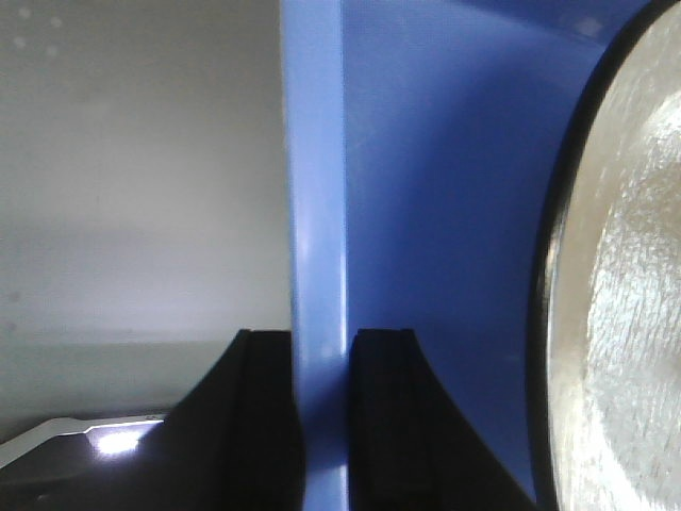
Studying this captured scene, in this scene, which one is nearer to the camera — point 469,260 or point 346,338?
point 346,338

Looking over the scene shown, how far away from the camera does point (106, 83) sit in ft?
3.064

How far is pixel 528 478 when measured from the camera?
0.153m

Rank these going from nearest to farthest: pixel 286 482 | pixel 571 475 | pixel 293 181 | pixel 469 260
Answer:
pixel 286 482 < pixel 293 181 < pixel 571 475 < pixel 469 260

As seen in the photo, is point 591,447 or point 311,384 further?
point 591,447

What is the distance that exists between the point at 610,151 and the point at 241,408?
0.111 meters

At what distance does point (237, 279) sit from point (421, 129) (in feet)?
3.062

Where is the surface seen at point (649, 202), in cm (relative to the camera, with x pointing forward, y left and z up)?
(16.5, -10.0, 0.9)

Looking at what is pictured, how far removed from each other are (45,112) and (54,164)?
0.297 feet

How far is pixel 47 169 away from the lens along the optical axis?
0.936 metres

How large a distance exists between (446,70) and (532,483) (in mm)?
118

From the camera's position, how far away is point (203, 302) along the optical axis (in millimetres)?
1051

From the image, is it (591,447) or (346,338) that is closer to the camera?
(346,338)

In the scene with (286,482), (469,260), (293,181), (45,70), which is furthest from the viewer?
(45,70)

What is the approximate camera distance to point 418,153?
0.533 feet

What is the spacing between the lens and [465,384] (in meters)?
0.160

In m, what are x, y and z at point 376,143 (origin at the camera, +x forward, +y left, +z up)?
(0.157, -0.014, 0.027)

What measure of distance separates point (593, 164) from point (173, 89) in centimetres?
94.0

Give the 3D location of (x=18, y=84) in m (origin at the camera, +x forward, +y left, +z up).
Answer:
(0.904, 0.529, 0.252)

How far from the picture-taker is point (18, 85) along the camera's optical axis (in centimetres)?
90.5

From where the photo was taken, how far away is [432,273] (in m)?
0.163

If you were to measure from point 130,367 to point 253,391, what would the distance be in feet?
3.509

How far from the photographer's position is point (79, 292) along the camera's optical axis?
98.8 centimetres
